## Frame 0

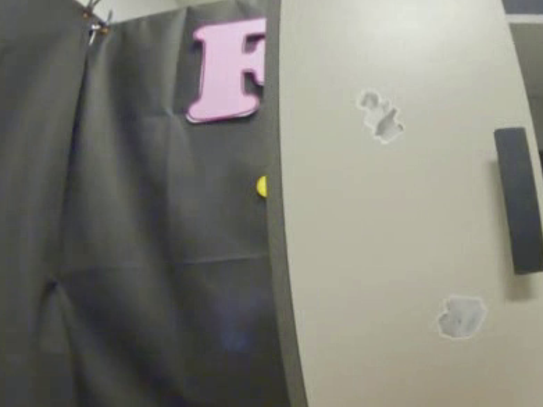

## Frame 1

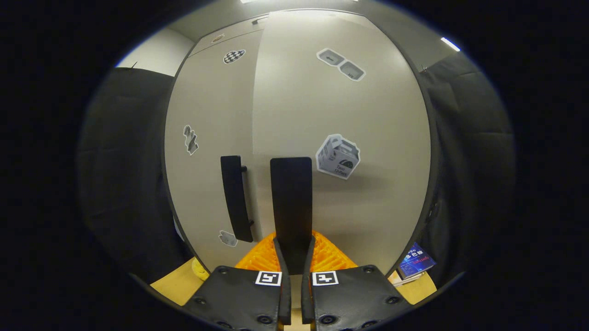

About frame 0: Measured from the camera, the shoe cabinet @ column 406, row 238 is 385 mm away.
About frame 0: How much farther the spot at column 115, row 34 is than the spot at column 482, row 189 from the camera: 869 mm.
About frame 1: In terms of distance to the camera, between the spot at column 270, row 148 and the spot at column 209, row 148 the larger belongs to the spot at column 209, row 148.
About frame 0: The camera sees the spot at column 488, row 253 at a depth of 363 mm.
